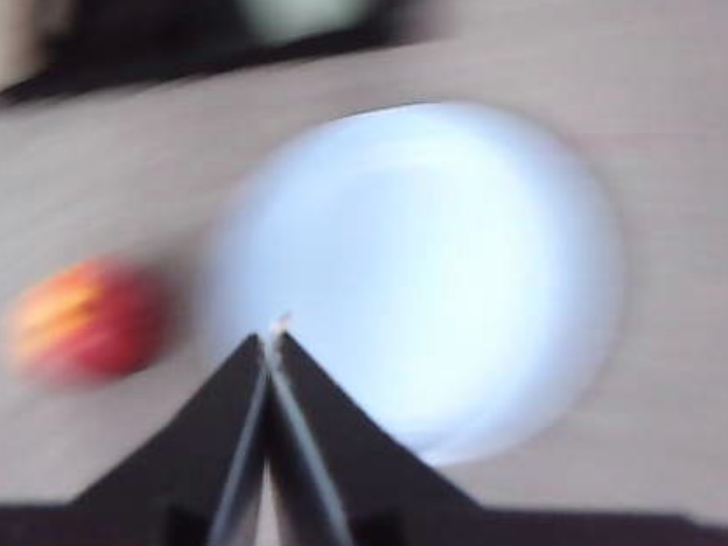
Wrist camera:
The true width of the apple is 70 mm.
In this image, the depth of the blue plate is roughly 432 mm.
